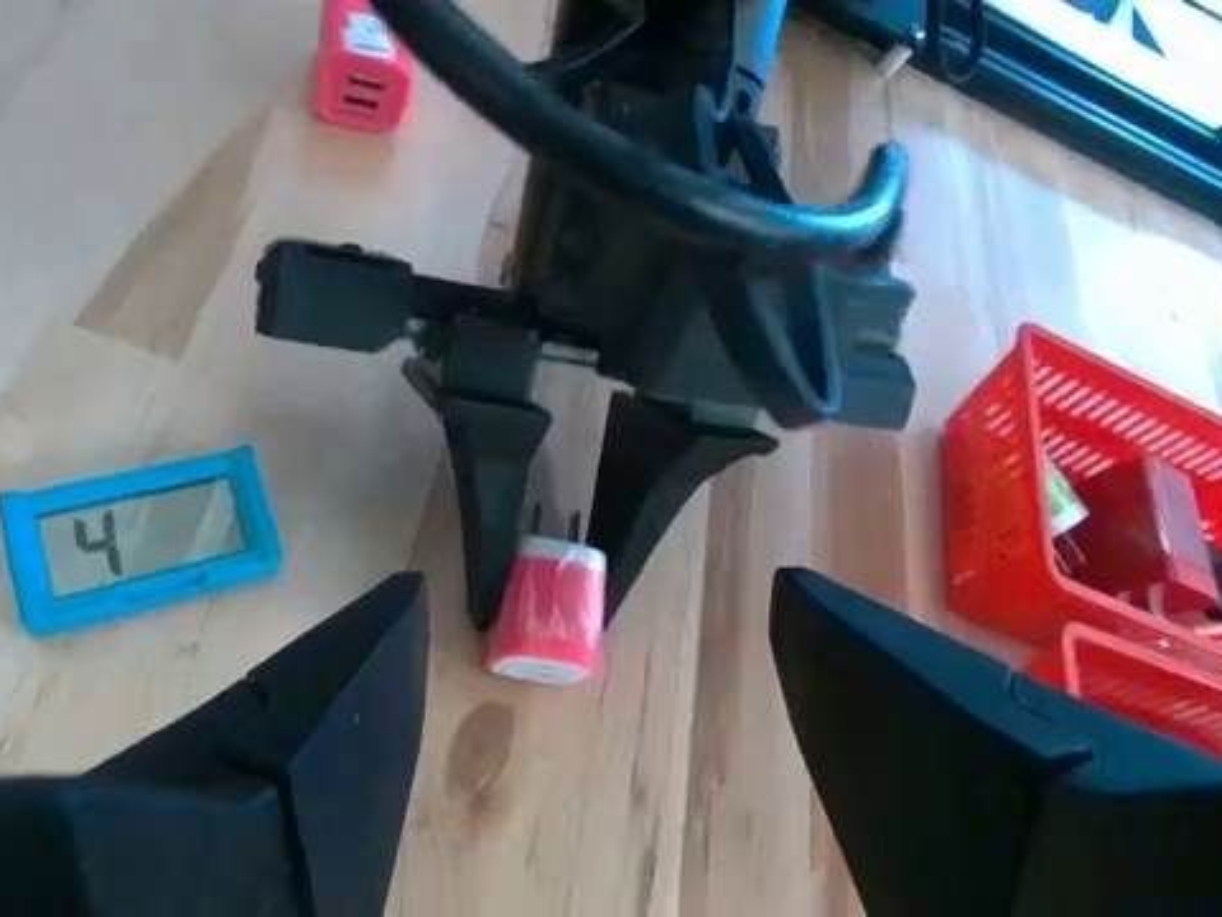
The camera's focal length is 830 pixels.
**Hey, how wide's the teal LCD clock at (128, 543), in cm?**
3.6 cm

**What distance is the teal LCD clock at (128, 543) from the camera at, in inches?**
8.3 in

